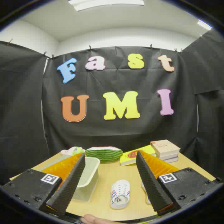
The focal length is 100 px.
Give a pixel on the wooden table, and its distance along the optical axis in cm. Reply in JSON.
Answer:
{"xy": [112, 174], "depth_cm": 54.0}

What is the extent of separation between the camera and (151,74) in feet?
3.31

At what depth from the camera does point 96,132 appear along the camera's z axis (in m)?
1.00

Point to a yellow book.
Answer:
(134, 155)

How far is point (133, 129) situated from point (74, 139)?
0.65 m

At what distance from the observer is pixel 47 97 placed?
1.05 meters

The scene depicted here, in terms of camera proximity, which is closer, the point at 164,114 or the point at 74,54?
the point at 164,114

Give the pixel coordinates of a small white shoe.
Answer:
(120, 194)

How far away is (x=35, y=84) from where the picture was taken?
0.94 metres

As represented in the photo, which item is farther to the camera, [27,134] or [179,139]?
[179,139]

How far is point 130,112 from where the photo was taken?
994 mm

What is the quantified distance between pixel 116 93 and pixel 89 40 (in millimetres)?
1230

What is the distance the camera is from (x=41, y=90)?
1.03 metres

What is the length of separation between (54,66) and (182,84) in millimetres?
1775

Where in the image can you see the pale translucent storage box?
(89, 178)

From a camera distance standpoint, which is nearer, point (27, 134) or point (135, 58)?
point (27, 134)

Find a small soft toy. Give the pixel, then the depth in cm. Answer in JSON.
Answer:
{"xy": [72, 151], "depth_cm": 73.4}

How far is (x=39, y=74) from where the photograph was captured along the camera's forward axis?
0.98m

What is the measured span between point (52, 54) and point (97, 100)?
1.27m

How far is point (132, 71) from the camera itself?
1.03m

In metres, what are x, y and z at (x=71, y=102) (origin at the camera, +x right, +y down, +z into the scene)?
(-0.453, -0.128, 1.063)

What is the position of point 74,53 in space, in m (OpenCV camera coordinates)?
(-0.530, -0.969, 1.132)

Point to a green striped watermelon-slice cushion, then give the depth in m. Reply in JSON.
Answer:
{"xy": [104, 153], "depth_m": 0.691}
